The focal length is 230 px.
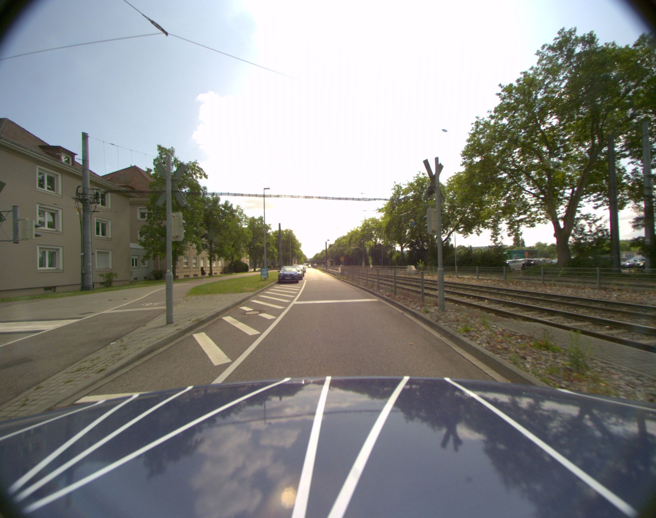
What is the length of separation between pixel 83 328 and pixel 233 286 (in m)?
10.8

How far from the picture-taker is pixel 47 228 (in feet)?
57.6

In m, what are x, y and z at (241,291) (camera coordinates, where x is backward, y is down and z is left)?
(-13.90, 1.79, 5.27)

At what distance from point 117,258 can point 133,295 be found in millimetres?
13919

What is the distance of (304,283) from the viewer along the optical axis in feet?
68.1

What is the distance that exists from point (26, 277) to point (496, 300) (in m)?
29.3

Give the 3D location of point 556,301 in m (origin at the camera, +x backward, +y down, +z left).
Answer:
(-9.88, 1.72, -9.74)

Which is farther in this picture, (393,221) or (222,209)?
(393,221)

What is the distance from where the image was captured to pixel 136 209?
113 feet

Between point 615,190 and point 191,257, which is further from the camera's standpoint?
point 191,257

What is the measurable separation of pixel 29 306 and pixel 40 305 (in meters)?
0.33

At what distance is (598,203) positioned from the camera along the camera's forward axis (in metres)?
24.3

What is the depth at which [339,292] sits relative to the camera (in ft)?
48.5

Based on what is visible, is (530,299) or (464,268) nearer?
(530,299)

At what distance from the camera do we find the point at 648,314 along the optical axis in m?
7.20

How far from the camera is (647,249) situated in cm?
1608

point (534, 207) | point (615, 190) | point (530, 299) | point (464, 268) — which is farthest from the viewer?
point (464, 268)

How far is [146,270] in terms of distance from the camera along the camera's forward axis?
108 feet

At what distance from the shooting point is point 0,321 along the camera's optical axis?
778 cm

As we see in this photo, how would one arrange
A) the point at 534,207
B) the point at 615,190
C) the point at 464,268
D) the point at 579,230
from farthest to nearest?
the point at 464,268
the point at 534,207
the point at 615,190
the point at 579,230

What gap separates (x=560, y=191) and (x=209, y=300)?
3524 cm

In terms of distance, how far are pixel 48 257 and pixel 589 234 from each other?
143 ft

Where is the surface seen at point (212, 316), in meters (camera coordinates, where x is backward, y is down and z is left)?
(-7.39, 1.76, 3.73)
